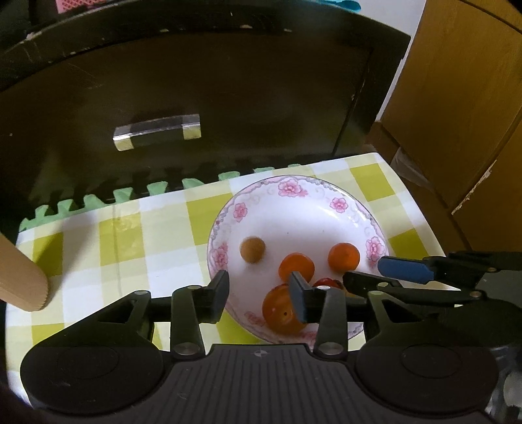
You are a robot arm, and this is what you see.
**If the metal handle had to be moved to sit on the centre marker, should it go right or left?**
right

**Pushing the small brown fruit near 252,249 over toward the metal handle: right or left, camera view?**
left

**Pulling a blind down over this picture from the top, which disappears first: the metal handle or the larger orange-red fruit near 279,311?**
the metal handle

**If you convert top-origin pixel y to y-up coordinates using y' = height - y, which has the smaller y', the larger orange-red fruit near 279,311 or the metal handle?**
the larger orange-red fruit

